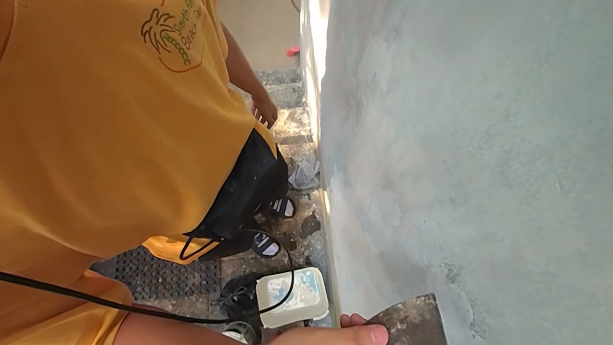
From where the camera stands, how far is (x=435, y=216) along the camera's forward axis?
0.833 feet

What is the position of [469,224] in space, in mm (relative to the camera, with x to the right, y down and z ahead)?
(124, 39, 205)

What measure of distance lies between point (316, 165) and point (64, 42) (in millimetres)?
1281

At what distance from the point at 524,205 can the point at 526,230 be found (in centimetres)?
1.4

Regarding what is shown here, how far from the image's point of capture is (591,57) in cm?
11.4

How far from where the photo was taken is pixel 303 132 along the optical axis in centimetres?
173.0

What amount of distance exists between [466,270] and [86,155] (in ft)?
1.008

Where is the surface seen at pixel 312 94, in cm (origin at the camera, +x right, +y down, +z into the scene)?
(3.8, -50.0, 172.8)

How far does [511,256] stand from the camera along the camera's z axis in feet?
0.539

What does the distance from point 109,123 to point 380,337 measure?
0.283 metres

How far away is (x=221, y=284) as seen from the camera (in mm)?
1359

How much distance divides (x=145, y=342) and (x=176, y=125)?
24.1 cm

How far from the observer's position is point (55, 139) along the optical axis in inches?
7.16

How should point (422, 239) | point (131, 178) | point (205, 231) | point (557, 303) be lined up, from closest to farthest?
point (557, 303), point (131, 178), point (422, 239), point (205, 231)

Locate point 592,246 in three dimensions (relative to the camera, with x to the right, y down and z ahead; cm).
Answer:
(12.6, 3.3, 11.9)

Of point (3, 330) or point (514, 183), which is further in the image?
point (3, 330)

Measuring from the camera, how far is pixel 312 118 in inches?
66.54

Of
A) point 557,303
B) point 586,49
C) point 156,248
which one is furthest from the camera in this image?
point 156,248

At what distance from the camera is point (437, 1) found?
0.228m

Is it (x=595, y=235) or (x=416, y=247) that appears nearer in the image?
(x=595, y=235)

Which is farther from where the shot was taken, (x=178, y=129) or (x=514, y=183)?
(x=178, y=129)

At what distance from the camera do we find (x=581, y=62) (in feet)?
0.384

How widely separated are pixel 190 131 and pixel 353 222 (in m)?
0.461
